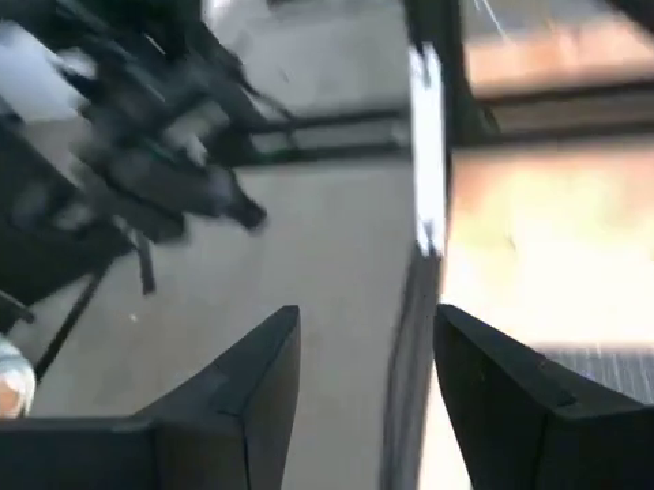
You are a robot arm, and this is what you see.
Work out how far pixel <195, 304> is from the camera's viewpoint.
161.6 centimetres
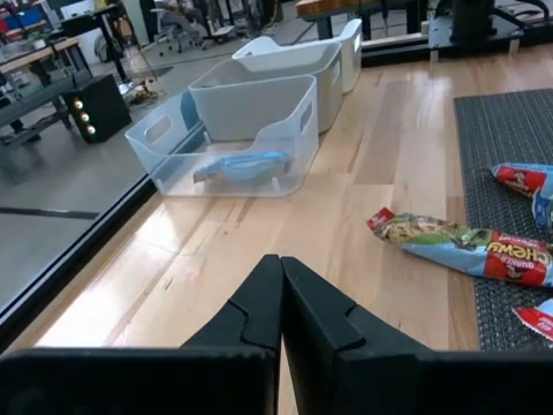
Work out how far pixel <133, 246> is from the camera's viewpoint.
36.5 centimetres
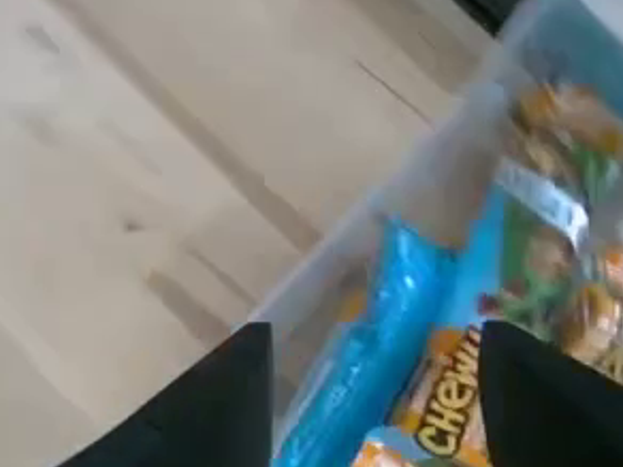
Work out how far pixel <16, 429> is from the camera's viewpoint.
22.4 centimetres
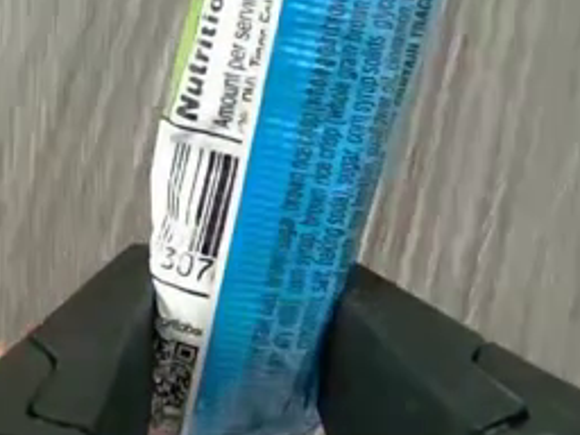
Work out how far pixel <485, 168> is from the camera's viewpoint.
23.6 centimetres
